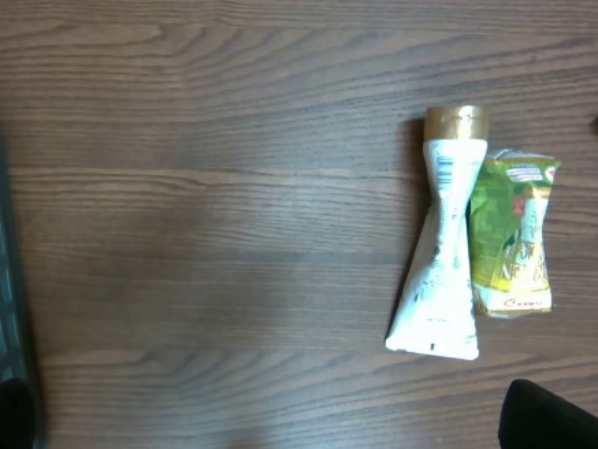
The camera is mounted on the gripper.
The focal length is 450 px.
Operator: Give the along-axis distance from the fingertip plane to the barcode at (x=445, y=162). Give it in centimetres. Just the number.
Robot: 26.3
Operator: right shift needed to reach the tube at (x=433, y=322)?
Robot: Yes.
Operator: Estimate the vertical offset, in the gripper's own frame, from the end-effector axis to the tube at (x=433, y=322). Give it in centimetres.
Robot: down by 15.0
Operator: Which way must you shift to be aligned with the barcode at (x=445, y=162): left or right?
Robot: right
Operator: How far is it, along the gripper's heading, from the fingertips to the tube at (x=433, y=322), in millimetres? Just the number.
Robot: 239
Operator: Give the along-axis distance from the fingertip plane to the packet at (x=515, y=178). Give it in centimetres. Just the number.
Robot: 25.3
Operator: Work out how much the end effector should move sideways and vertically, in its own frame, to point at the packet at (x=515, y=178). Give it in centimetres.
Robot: right by 19.3, then down by 2.8
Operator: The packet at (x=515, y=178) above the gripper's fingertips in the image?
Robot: Yes.
